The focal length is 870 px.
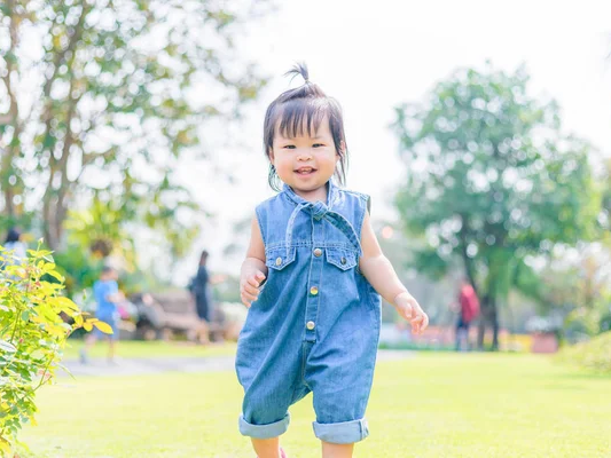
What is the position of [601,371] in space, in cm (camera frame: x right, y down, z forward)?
(402, 194, 1185)

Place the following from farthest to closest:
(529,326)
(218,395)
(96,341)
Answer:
(529,326)
(96,341)
(218,395)

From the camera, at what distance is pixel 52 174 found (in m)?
19.6

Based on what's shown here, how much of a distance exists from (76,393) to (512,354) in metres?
18.0

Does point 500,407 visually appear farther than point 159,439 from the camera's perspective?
Yes

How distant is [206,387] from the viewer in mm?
8613

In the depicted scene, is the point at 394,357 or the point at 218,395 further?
the point at 394,357

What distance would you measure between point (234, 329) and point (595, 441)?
24375 mm

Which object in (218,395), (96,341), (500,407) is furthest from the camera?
(96,341)

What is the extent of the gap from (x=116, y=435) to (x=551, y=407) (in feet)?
10.2

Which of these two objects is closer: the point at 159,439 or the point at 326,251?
the point at 326,251

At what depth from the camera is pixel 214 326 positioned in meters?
25.8

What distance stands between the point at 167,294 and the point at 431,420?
25536 millimetres

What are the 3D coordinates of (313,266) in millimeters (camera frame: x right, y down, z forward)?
(31, 143, 3330)

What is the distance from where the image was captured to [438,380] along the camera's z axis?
9374mm

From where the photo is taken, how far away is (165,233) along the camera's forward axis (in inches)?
834

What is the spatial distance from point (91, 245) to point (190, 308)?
13.9 feet

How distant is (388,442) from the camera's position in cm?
444

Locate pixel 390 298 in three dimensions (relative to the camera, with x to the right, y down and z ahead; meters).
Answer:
(0.33, 0.27, 3.39)

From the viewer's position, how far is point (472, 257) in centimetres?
3832

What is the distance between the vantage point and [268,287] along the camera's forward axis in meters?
3.39

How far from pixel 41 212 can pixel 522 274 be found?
22.9 metres

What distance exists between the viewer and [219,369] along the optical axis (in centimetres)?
1210
